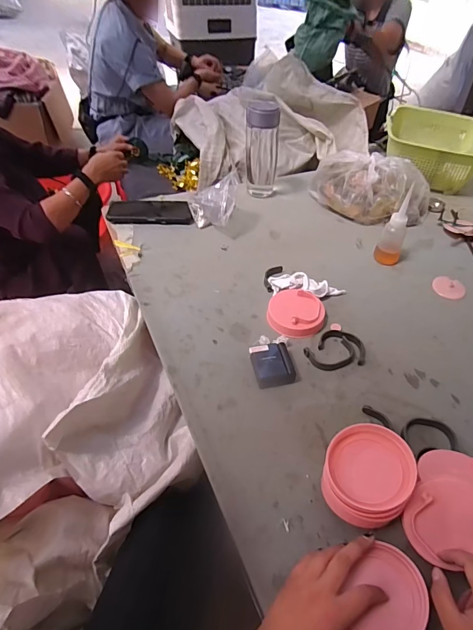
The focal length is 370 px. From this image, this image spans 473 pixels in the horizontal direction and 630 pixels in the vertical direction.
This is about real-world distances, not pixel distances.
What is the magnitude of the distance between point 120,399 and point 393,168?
0.70 meters

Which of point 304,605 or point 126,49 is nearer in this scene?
point 304,605

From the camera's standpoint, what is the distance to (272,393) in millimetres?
516

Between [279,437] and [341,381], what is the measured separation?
13.6 centimetres

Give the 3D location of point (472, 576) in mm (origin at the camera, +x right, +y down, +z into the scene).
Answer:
(221, 243, 290)

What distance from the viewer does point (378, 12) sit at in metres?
1.87

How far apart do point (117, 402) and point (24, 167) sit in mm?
1093

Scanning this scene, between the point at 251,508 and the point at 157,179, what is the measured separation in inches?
47.28

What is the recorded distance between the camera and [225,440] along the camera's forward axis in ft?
1.54

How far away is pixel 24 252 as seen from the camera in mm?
1270

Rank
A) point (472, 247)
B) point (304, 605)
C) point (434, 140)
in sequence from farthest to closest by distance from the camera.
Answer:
point (434, 140)
point (472, 247)
point (304, 605)

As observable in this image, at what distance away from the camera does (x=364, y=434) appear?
1.299ft

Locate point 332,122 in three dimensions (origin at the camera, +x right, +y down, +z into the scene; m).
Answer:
(0.325, -0.613, 1.310)

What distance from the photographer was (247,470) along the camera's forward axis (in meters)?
0.44

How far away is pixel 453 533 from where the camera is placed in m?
0.34

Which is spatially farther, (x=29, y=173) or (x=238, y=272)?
(x=29, y=173)

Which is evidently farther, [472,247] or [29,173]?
[29,173]

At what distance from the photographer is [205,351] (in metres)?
0.58

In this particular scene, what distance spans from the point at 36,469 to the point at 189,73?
75.60 inches

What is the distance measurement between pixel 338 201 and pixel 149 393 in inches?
22.01

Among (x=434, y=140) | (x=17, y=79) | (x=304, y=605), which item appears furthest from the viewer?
(x=17, y=79)

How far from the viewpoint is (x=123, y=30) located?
1.62 m

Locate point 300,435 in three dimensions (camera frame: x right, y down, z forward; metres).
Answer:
(0.087, 0.163, 0.471)
